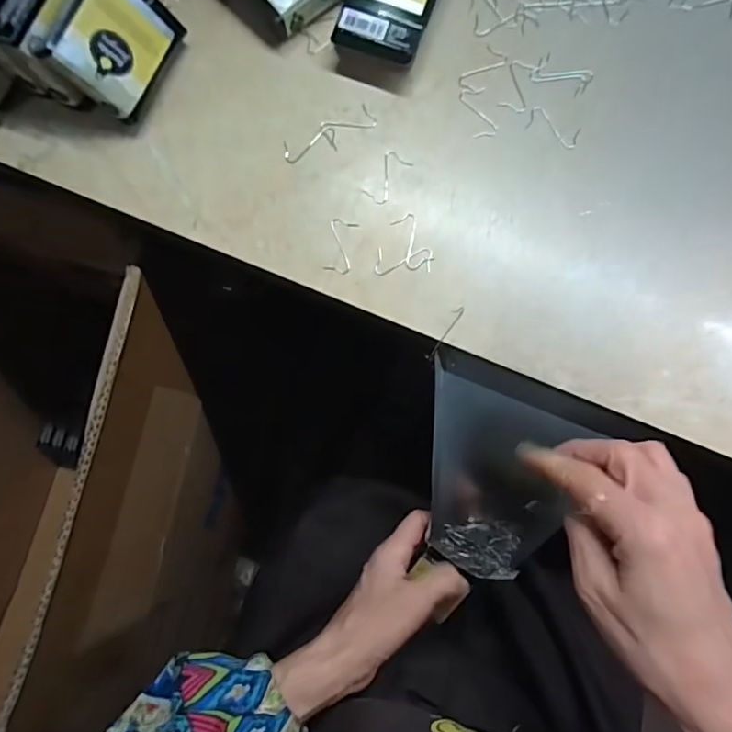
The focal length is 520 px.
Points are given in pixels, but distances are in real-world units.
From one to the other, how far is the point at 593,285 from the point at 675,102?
0.136 m

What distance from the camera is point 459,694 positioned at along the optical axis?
0.364m

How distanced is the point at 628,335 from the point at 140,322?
0.337 meters

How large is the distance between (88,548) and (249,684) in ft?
0.516

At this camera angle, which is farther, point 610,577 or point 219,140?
point 219,140

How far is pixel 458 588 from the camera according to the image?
34.6cm

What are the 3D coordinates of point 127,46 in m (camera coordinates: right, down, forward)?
(-0.140, -0.191, 0.333)

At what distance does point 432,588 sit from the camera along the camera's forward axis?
13.28 inches

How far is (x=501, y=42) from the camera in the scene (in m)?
0.345

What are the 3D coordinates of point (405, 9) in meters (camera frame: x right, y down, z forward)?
(0.028, -0.224, 0.333)

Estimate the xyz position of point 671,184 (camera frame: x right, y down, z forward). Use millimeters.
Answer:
(195, -115, 314)

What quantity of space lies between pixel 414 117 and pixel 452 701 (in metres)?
0.404

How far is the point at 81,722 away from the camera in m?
0.432

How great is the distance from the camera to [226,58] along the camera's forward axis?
36.0cm

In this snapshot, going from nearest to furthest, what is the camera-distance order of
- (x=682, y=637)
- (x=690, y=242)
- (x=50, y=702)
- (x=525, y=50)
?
1. (x=682, y=637)
2. (x=690, y=242)
3. (x=525, y=50)
4. (x=50, y=702)

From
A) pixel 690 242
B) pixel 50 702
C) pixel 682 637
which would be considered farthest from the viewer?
pixel 50 702

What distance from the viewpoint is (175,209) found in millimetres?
346

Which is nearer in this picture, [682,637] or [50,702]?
[682,637]

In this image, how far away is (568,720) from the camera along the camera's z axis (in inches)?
14.93

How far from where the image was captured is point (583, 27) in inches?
13.38

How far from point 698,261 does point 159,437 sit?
0.428m

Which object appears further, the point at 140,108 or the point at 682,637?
the point at 140,108

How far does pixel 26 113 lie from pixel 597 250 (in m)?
0.381
